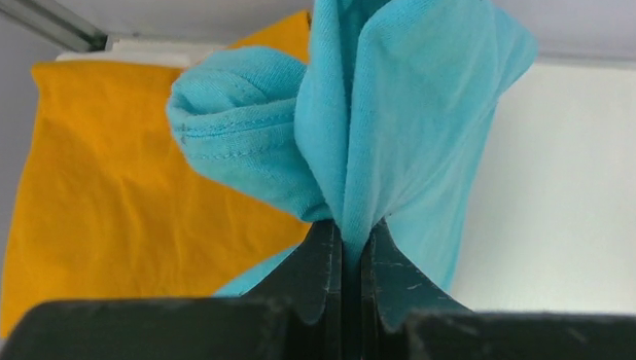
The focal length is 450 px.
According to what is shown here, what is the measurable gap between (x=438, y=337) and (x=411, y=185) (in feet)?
0.388

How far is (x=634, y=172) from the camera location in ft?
1.041

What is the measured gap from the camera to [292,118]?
133 mm

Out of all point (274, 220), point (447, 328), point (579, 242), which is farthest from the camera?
point (579, 242)

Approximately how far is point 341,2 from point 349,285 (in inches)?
3.09

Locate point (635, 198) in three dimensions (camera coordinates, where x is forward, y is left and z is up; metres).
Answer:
(0.315, -0.239, -0.014)

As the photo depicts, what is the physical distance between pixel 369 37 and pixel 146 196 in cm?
25.9

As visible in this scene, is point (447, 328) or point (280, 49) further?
point (280, 49)

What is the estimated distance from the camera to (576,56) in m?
0.343

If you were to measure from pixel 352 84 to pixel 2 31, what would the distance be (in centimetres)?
45.1

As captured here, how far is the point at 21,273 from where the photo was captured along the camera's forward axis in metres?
0.317

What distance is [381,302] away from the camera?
0.074m

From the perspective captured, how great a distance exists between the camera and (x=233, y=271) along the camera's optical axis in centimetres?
28.3

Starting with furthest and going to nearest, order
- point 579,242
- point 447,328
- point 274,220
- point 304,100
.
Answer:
point 579,242 > point 274,220 > point 304,100 > point 447,328

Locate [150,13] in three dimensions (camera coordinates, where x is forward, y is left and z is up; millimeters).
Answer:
(428, 158, 158)

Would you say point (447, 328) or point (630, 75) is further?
point (630, 75)

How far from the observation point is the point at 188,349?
0.107ft

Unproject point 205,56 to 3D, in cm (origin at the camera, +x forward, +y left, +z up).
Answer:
(44.9, 11.2, 12.4)

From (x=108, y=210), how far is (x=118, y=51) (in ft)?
0.706

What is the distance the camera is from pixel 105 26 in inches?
19.00

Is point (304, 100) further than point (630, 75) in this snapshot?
No

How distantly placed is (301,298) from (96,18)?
48.8 cm

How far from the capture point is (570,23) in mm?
306
